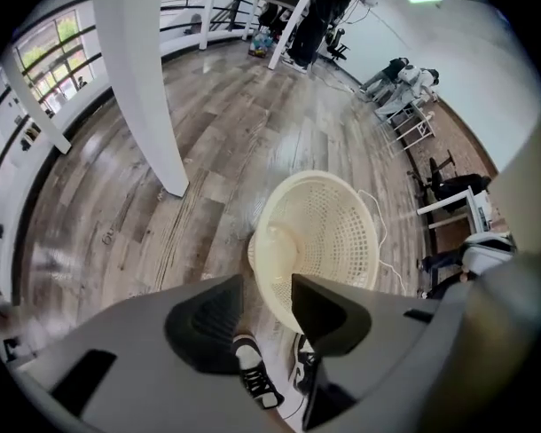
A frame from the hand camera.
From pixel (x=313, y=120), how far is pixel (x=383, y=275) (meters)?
1.055 m
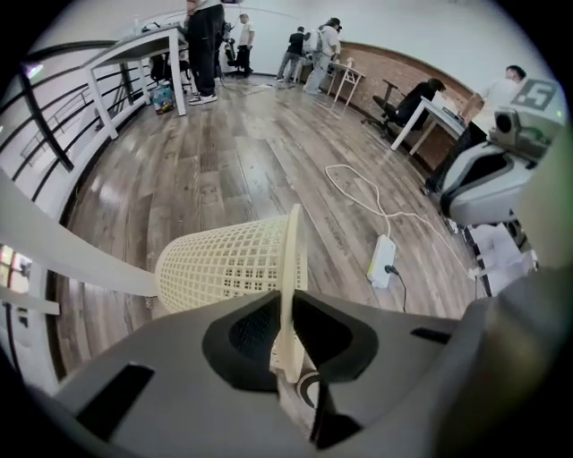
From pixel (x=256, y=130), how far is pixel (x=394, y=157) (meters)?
1.501 m
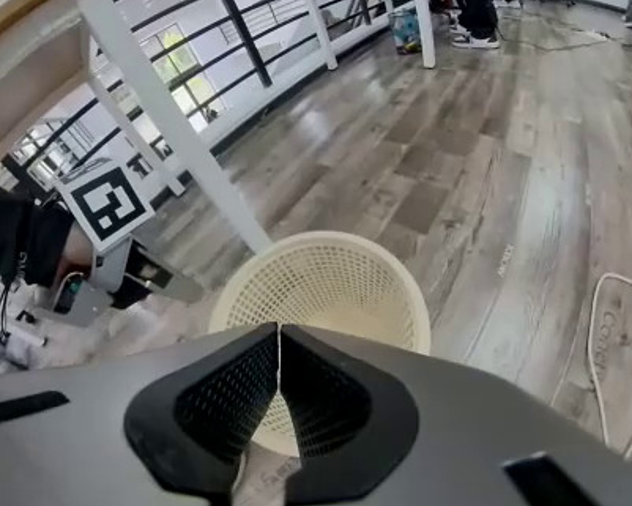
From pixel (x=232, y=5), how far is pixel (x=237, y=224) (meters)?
1.278 m
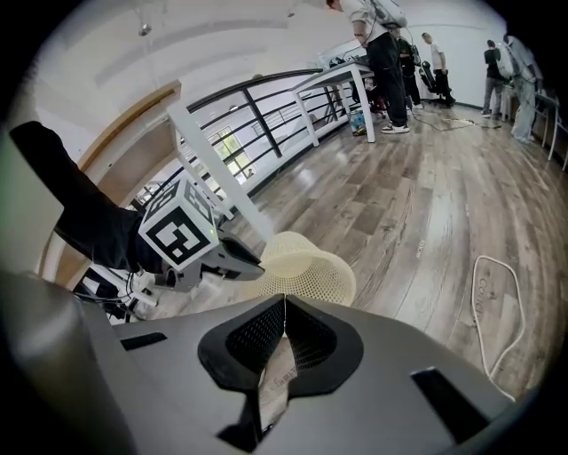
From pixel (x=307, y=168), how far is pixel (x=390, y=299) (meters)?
1.119 m
